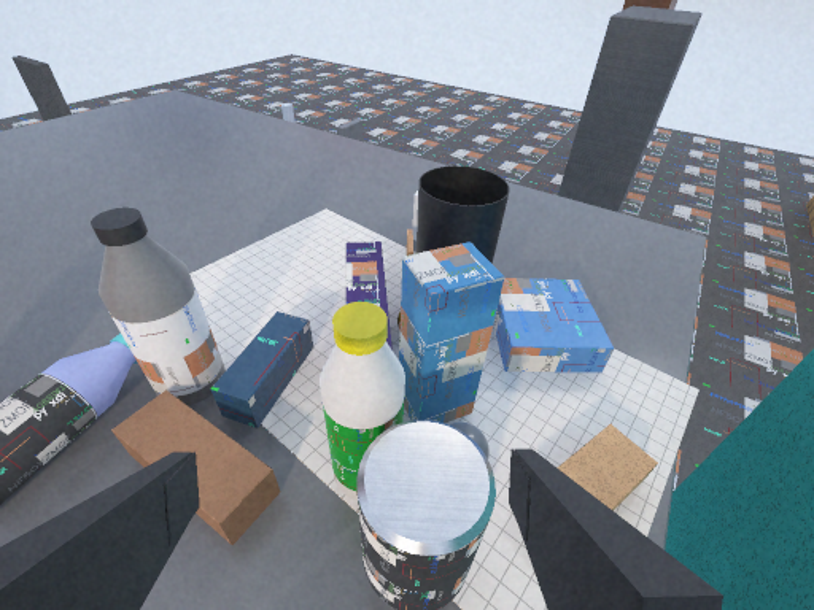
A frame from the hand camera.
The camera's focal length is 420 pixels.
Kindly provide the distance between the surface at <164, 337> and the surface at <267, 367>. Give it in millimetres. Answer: 82
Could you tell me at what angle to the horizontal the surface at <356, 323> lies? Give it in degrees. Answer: 0
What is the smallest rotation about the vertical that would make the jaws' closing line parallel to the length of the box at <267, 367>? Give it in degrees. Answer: 70
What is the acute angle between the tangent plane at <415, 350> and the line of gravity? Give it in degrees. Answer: 0
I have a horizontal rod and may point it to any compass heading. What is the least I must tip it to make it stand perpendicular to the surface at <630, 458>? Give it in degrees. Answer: 90
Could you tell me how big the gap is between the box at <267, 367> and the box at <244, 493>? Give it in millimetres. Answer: 19
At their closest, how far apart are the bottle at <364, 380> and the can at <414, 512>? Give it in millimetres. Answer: 9
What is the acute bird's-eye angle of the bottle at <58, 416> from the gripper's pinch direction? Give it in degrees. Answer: 67
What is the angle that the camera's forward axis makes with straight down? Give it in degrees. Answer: 49
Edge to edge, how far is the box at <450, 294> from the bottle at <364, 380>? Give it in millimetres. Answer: 25
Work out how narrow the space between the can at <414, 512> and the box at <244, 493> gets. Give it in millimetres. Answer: 74
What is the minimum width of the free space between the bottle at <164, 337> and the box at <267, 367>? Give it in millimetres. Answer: 22
